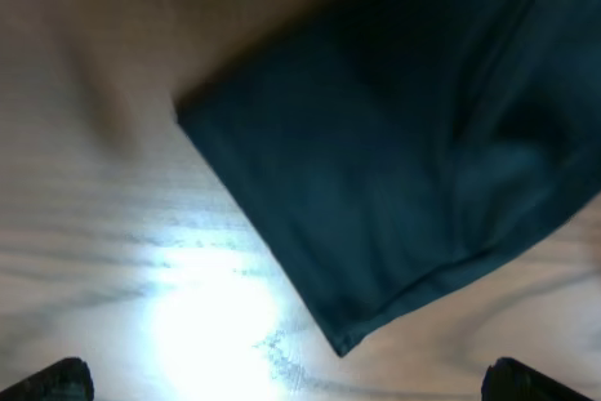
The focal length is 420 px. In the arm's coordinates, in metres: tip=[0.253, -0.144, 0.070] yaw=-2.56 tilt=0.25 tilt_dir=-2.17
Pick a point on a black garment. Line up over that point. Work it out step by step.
Black garment: pixel (412, 137)
Going straight down, the gripper lands at: (243, 247)
Offset right in the picture ≈ 0.066 m
Offset up in the picture ≈ 0.043 m
Picture right, in the arm's axes = (cos(yaw), sin(yaw)) = (cos(-2.56), sin(-2.56)) = (-0.836, -0.549)
Picture up, in the arm's axes = (-sin(yaw), cos(yaw)) = (0.549, -0.836)
Move = offset right · picture right + offset up · picture up = 0.066 · (-0.836, -0.549) + 0.043 · (0.549, -0.836) = (-0.032, -0.072) m
Goal = tip + move = (0.253, -0.144) + (-0.032, -0.072) = (0.221, -0.216) m
Distance to move = √((-0.032)² + (-0.072)²) = 0.079 m
Lined up already (within 0.02 m)? 0.079 ≥ 0.02, so no
